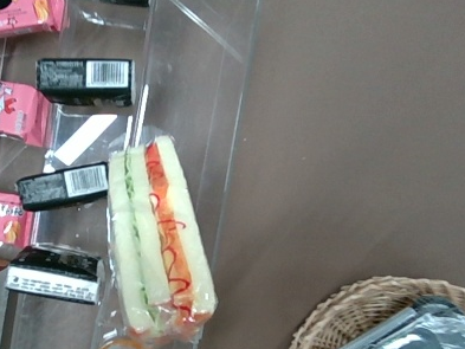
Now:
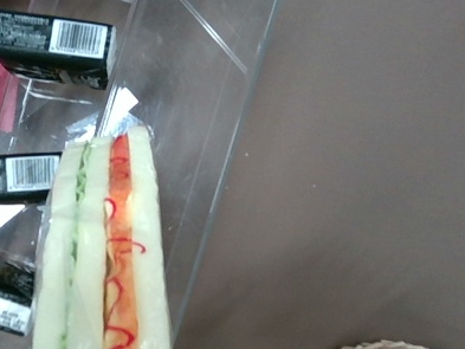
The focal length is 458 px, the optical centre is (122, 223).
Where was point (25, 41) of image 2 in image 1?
[67, 81]
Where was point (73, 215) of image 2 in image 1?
[130, 209]
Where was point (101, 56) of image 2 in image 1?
[126, 85]
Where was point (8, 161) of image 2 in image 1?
[66, 174]
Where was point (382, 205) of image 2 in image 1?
[362, 166]
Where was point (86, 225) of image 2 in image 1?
[142, 214]
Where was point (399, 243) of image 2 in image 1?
[379, 196]
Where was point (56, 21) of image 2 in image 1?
[88, 63]
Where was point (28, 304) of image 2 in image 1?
[95, 279]
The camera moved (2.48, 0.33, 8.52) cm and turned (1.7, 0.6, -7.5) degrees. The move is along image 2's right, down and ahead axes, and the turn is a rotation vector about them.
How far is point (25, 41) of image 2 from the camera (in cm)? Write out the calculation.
Match in image 1: (67, 81)
Lens distortion: small
Corrected for the turn = (67, 81) rotated by (-1.7, -0.6, 7.5) degrees = (81, 89)
Shift in x = 81 - 25 = 56 px
Pixels from centre = 81 - 122 = -41 px
Depth = (focal length * move right - pixels from centre * move ahead) / shift = (458 * 2.48 - (-41) * 8.52) / 56 = (1135.84 - (-349.32)) / 56 = 1485.16 / 56 = 26.5 cm
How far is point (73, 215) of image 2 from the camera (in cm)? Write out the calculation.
Match in image 1: (130, 209)
Lens distortion: small
Corrected for the turn = (130, 209) rotated by (-1.7, -0.6, 7.5) degrees = (126, 223)
Shift in x = 126 - 73 = 53 px
Pixels from centre = 126 - 122 = 4 px
Depth = (focal length * move right - pixels from centre * move ahead) / shift = (458 * 2.48 - 4 * 8.52) / 53 = (1135.84 - 34.08) / 53 = 1101.76 / 53 = 20.8 cm
